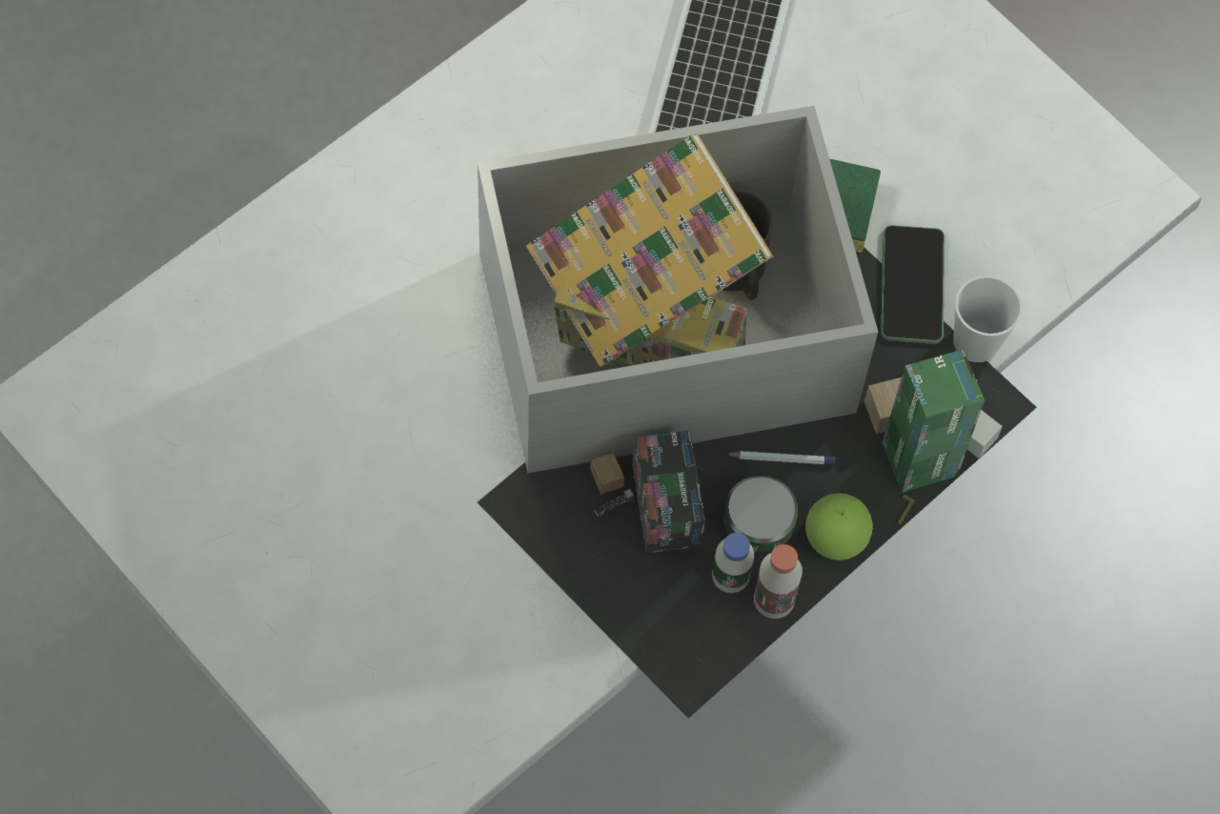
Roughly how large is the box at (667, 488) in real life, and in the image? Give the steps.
Real span ≈ 13.5 cm
Endpoints: (659, 434), (677, 548)
Span in the image = sqrt((677 - 659)^2 + (548 - 434)^2) = 115 px
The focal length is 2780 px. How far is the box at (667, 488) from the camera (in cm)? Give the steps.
Depth = focal length * real span / span in the image = 2780 * 13.5 / 115 = 326.3 cm
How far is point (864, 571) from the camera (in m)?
3.99
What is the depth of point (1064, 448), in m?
4.08
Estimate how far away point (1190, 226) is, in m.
4.25
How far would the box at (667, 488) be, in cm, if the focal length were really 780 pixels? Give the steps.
Depth = focal length * real span / span in the image = 780 * 13.5 / 115 = 91.6 cm
